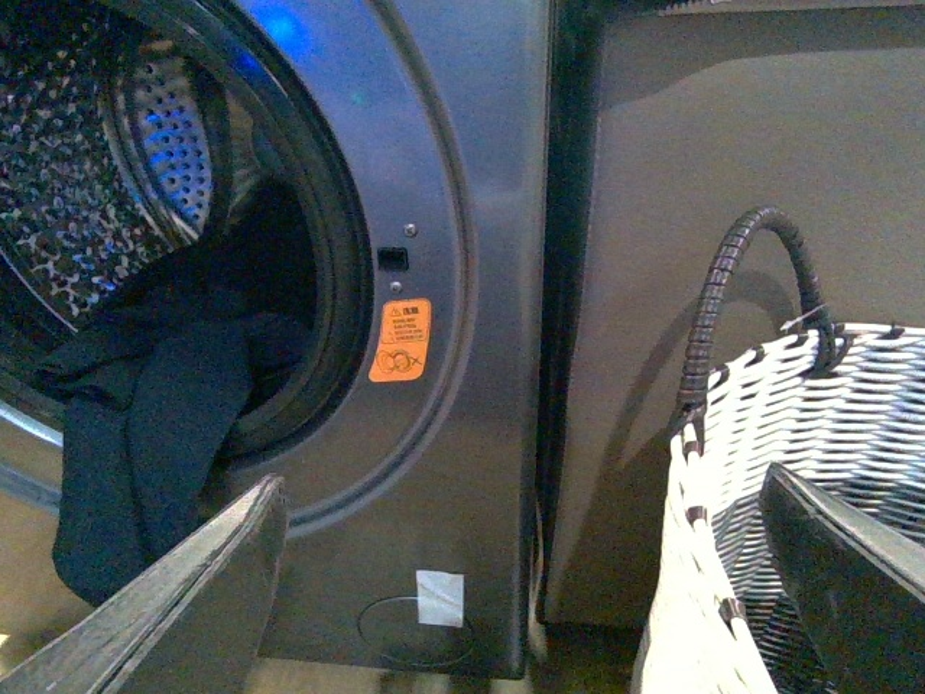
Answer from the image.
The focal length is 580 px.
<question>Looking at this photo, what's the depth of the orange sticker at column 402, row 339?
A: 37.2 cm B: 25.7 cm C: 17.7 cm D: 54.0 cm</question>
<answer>A: 37.2 cm</answer>
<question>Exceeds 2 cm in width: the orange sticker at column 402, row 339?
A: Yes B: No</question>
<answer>A: Yes</answer>
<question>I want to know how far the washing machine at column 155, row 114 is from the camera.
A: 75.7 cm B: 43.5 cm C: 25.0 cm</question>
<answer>A: 75.7 cm</answer>
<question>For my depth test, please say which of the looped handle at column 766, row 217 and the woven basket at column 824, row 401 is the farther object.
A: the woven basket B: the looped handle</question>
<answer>A: the woven basket</answer>
